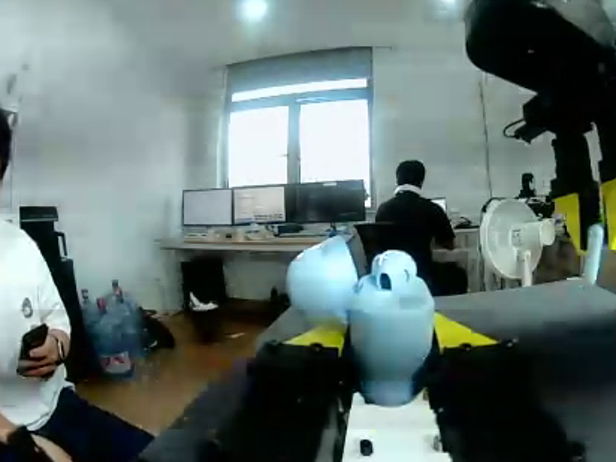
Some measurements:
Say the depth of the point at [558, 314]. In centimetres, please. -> 40.0 centimetres.
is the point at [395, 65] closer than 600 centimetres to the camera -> Yes.
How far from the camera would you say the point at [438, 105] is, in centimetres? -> 260.4 centimetres.
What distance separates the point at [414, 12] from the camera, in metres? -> 2.150 metres.
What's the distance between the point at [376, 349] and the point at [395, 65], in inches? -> 126.5 inches.
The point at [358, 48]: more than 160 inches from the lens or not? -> No.
